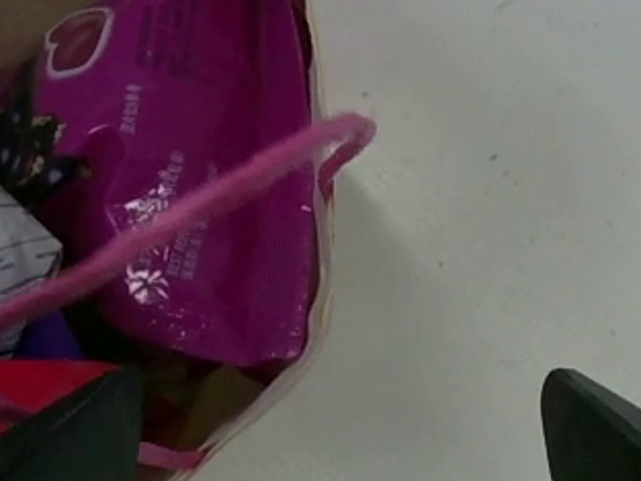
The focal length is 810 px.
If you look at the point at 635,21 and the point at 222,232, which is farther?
the point at 635,21

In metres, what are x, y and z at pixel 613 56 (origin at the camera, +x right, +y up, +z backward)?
(0.156, 0.098, -0.428)

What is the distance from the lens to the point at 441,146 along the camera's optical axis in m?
0.433

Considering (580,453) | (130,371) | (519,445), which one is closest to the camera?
(580,453)

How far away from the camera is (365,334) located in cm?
42.4

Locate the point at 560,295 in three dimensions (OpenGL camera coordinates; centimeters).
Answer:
(12.4, -2.9, -41.3)

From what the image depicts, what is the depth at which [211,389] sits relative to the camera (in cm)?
20.4

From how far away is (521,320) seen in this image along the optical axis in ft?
1.358

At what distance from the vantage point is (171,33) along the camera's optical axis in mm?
219

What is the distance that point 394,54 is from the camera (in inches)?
17.49

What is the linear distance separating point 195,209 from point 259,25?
0.207ft

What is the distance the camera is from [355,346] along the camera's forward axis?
1.390 ft

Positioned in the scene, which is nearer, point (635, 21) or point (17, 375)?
point (17, 375)

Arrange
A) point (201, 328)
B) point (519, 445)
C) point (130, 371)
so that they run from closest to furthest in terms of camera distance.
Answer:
1. point (130, 371)
2. point (201, 328)
3. point (519, 445)

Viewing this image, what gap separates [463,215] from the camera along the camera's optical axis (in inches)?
16.77

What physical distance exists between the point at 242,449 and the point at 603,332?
198 mm

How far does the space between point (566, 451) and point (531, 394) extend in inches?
11.34

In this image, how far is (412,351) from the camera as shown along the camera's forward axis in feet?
1.375

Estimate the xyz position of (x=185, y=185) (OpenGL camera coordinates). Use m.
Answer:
(-0.034, 0.014, -0.206)

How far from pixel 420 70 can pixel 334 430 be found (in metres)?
0.199

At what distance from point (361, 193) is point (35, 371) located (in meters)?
0.293

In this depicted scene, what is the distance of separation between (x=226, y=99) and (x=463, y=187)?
231 mm
